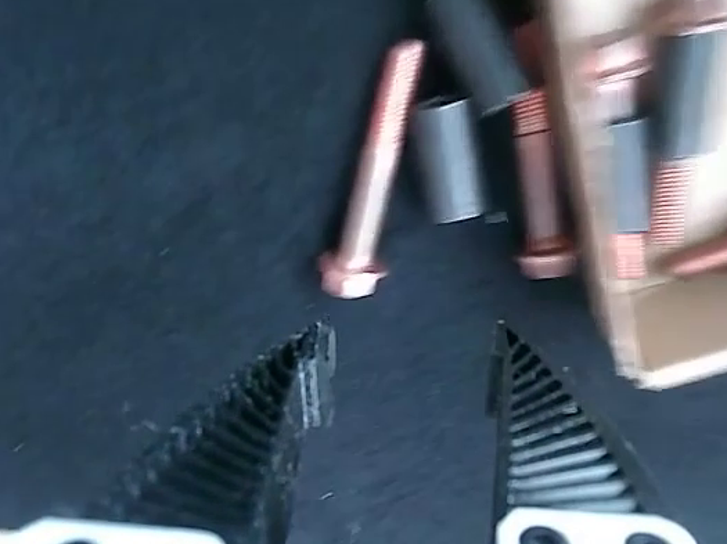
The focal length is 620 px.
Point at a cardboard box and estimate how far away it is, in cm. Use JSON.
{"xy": [720, 325], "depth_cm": 19.4}
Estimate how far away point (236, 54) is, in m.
0.188
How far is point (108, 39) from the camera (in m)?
0.185
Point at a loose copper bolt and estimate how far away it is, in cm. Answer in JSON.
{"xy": [374, 172], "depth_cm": 19.6}
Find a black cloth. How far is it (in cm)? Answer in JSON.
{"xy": [99, 130], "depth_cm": 19.4}
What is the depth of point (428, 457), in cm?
24.5
